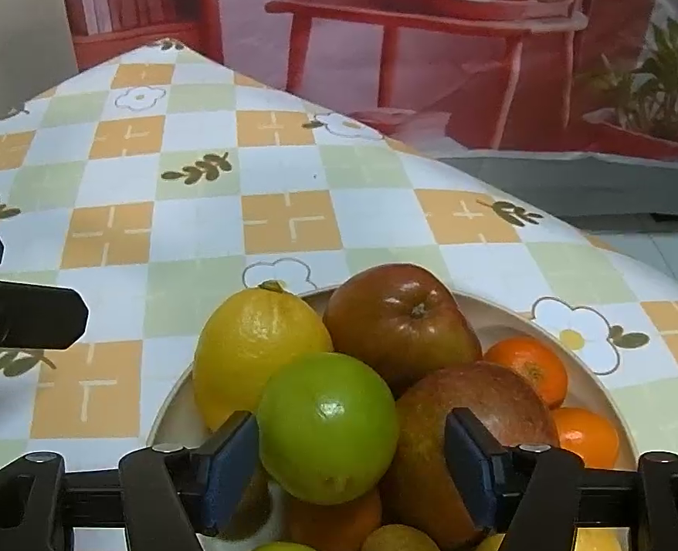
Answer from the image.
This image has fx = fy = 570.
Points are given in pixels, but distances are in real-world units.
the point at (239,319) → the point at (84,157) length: 260 mm
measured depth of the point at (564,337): 290 mm
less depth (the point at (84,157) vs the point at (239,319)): The point at (239,319)
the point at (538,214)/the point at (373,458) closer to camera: The point at (373,458)
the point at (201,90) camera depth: 464 mm
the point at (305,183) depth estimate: 374 mm
